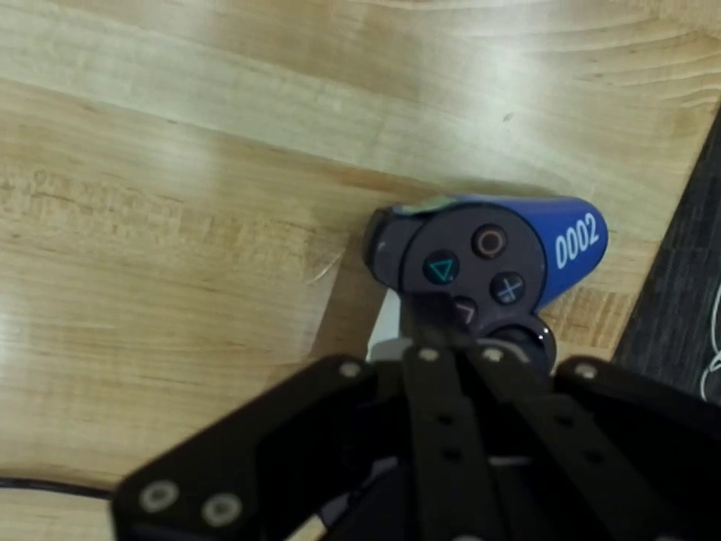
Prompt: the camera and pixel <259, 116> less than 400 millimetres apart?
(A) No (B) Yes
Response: B

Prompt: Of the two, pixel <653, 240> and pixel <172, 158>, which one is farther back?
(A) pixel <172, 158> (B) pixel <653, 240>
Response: B

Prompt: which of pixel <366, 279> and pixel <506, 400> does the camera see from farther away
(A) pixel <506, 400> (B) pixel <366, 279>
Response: B

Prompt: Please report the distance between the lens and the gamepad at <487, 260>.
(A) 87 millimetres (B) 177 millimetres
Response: B

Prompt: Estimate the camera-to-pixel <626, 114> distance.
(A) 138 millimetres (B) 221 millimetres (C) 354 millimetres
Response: B

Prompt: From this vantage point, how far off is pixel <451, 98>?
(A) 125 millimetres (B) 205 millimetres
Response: B

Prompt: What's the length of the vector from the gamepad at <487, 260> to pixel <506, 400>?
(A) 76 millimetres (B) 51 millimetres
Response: A

